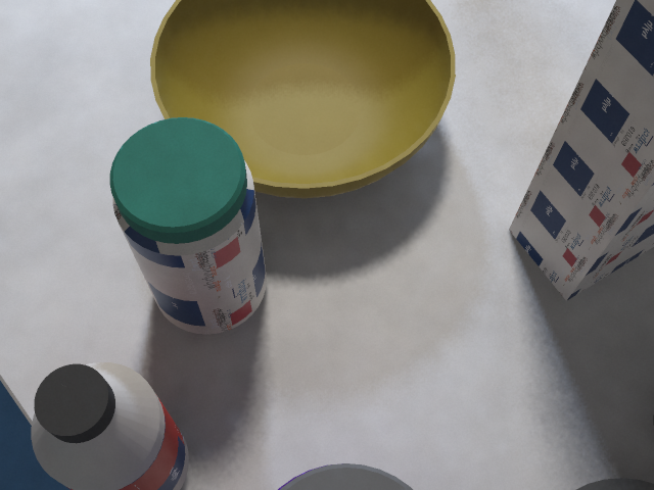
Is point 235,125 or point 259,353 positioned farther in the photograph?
point 235,125

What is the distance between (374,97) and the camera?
0.549 meters

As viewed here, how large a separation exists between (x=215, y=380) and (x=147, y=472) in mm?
102

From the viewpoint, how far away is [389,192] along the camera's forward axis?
0.521 metres

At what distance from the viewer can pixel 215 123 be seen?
531mm

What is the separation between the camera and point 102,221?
1.672ft

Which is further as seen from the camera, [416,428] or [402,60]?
[402,60]

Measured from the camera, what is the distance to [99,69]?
0.563 meters

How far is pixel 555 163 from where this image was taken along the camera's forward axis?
1.394 feet

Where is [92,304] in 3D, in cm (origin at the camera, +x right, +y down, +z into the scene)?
(-14.3, 3.6, 48.4)

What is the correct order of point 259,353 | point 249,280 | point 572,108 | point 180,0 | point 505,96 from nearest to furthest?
point 572,108, point 249,280, point 259,353, point 180,0, point 505,96

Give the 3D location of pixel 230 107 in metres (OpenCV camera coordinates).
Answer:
(-0.066, -0.094, 0.543)

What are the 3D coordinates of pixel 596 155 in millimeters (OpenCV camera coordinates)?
(132, -44, 390)

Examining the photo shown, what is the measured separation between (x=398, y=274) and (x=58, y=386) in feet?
0.762

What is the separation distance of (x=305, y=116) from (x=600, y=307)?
22.8 centimetres

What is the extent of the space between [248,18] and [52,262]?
0.215 meters

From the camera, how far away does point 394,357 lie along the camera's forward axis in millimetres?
471

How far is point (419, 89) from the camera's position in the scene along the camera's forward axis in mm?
531

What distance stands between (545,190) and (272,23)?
0.773ft

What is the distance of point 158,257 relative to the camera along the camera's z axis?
379 mm

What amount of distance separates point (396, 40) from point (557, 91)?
0.390ft

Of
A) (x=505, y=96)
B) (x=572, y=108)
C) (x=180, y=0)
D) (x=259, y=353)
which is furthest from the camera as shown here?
(x=505, y=96)
